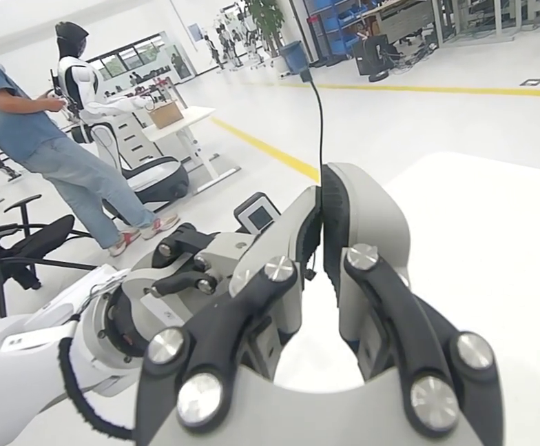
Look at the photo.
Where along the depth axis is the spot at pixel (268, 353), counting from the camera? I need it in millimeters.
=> Roughly 88 millimeters.
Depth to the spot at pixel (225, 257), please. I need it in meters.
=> It's 0.167 meters away.
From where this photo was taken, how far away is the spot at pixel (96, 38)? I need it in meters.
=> Its depth is about 5.737 meters.
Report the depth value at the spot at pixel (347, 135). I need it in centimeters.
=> Depth: 250.6 centimeters.
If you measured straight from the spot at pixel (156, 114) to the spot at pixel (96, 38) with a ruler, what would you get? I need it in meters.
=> Approximately 4.452 meters.
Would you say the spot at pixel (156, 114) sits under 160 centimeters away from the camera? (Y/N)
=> N
